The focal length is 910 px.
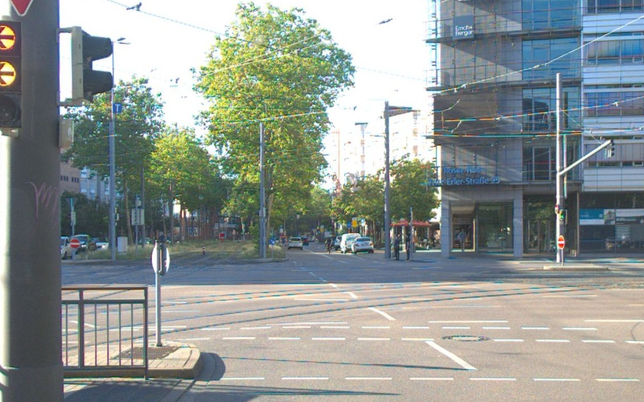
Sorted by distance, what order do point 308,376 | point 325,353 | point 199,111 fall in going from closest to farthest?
point 308,376
point 325,353
point 199,111

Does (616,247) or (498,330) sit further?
(616,247)

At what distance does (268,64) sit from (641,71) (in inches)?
1049

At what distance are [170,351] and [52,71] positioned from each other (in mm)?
4986

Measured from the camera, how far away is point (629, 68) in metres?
59.7

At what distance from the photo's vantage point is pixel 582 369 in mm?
10678

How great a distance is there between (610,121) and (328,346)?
51020 mm

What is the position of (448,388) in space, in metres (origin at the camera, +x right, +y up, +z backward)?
(1.30, -1.84, -9.25)

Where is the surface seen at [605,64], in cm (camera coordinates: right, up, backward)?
(1886, 868, -6025)

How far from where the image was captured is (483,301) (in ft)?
70.6

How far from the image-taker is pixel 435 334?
47.9 ft

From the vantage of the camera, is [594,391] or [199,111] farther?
[199,111]

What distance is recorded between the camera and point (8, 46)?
23.9 ft

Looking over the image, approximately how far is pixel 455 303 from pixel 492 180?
41.8 m

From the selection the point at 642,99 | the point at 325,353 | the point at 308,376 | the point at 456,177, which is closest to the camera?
the point at 308,376

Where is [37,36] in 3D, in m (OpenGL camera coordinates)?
(-2.28, 1.26, -7.45)

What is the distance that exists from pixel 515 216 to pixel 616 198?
689 cm

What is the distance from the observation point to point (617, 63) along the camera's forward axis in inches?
2361

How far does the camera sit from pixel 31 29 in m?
7.44

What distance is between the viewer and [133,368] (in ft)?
32.3

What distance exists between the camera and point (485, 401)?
8.56 meters

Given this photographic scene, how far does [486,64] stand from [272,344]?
53046mm

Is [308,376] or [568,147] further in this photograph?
[568,147]
